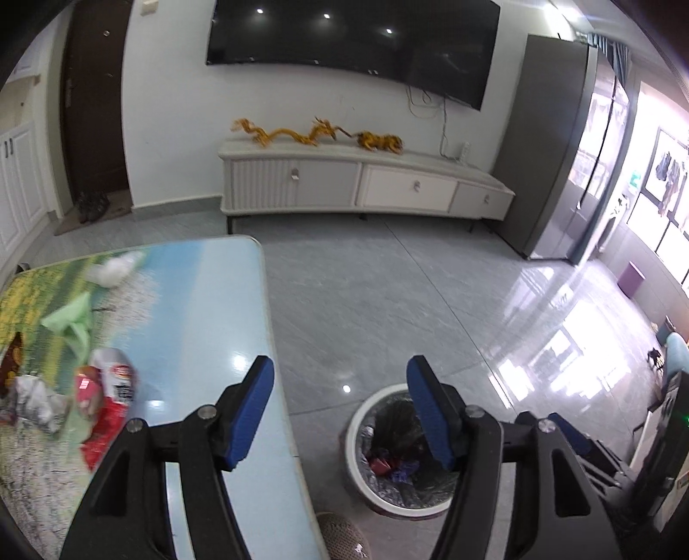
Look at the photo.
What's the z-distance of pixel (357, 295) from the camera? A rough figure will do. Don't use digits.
One hundred centimetres
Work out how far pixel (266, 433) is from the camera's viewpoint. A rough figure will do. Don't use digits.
Eighteen centimetres
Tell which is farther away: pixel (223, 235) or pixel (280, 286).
Pixel (223, 235)
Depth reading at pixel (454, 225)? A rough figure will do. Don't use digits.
One hundred sixty-seven centimetres
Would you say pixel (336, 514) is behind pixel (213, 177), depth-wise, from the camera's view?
No
